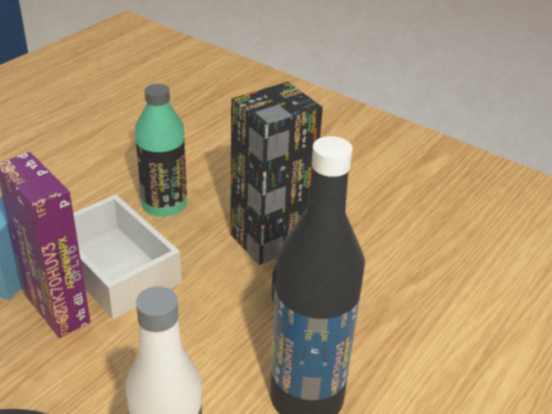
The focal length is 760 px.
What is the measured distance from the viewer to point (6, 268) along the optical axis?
0.834m

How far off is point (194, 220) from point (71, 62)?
1.605 feet

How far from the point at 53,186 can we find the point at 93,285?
0.535 feet

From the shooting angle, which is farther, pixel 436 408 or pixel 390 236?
pixel 390 236

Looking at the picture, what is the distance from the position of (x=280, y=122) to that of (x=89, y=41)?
0.696 m

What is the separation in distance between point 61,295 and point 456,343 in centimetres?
42.8

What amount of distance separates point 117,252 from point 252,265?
167 mm

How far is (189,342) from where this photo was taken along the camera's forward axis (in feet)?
2.690

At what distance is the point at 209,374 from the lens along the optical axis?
787 millimetres

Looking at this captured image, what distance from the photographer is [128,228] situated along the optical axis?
93.4 cm

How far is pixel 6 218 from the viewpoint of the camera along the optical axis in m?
0.819

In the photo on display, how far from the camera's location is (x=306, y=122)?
83.1 centimetres

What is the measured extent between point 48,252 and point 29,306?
5.45 inches

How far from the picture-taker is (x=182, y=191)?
0.981 metres

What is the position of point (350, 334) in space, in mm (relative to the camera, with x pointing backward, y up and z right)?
(-684, -115, 67)

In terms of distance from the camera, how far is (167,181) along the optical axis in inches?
37.54

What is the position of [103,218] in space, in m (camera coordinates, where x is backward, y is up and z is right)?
(-0.935, -0.015, -0.215)

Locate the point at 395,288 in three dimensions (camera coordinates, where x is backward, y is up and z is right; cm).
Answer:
(-89.9, -9.6, 14.1)

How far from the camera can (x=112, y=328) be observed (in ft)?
2.725
